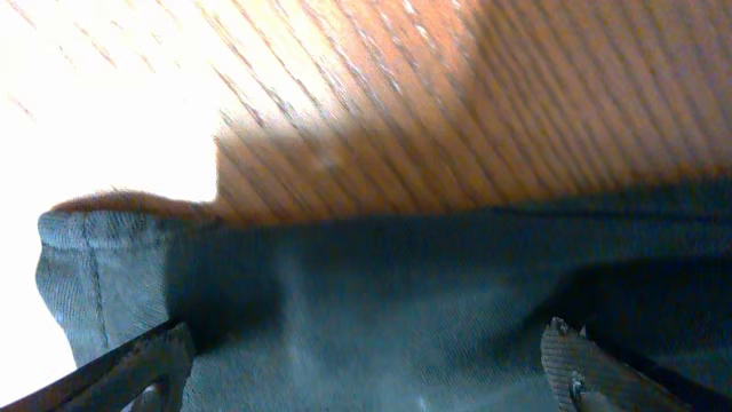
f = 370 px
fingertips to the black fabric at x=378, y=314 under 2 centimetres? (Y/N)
Y
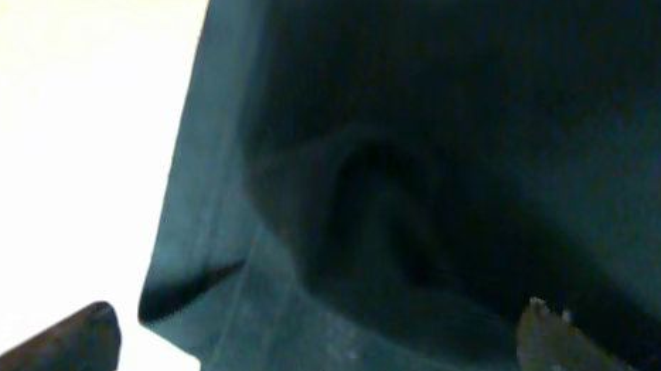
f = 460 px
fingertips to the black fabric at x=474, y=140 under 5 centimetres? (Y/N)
N
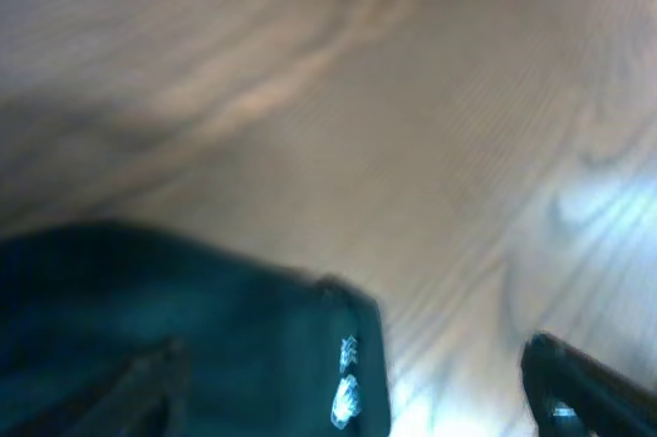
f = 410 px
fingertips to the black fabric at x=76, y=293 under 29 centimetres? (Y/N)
Y
